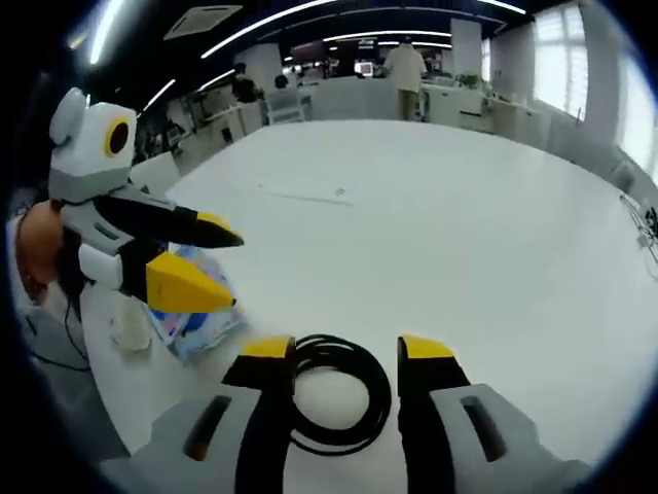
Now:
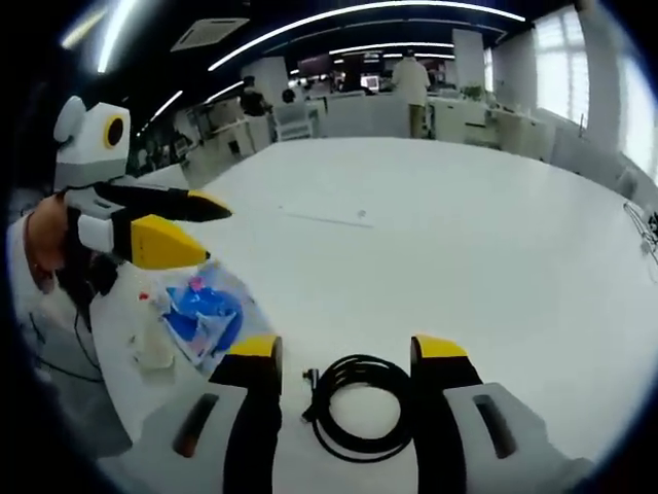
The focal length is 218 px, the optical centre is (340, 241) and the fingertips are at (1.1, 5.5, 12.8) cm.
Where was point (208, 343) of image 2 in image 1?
[179, 321]
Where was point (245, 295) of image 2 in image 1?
[218, 275]
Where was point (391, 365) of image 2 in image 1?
[357, 348]
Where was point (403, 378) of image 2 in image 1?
[371, 363]
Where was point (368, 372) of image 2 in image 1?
[332, 354]
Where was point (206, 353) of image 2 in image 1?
[177, 332]
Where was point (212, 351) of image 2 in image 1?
[183, 330]
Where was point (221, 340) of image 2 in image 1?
[191, 319]
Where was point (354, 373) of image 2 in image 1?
[317, 355]
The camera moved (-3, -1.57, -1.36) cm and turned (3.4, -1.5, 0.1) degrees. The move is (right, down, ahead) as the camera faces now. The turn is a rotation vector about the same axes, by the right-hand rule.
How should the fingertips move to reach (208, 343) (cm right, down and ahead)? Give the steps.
In image 1: (179, 321)
Lens distortion: too large to triangulate
Depth ≈ 22.1 cm
Right of the camera ≈ -17.0 cm
Down from the camera ≈ 13.2 cm
Offset = (right, down, depth) - fingertips = (-17.0, 13.2, 22.1) - (1.1, 5.5, 12.8) = (-18.1, 7.7, 9.3) cm
Between the fingers? no
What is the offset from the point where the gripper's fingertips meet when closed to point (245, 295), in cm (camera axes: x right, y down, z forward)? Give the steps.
In image 1: (218, 275)
Lens distortion: too large to triangulate
Depth ≈ 29.1 cm
Right of the camera ≈ -13.9 cm
Down from the camera ≈ 8.0 cm
Offset = (right, down, depth) - fingertips = (-13.9, 8.0, 29.1) - (1.1, 5.5, 12.8) = (-15.0, 2.5, 16.3) cm
Between the fingers? no
